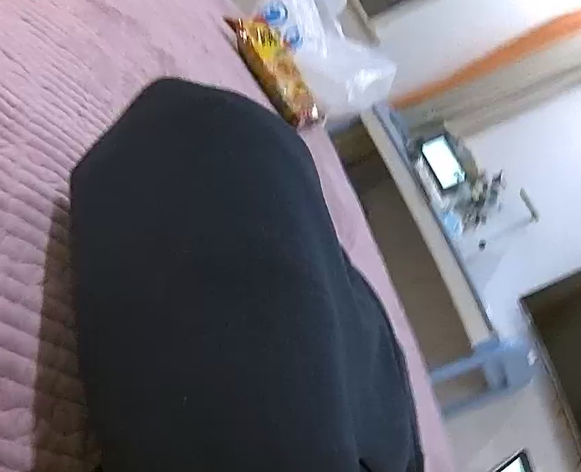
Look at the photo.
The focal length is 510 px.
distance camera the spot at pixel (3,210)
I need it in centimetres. 18.5
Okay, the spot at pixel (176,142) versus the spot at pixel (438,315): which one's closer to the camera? spot at pixel (176,142)
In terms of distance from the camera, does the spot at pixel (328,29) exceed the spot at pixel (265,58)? yep
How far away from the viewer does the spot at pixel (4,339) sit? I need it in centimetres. 15.3
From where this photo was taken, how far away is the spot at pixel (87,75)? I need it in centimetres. 32.3
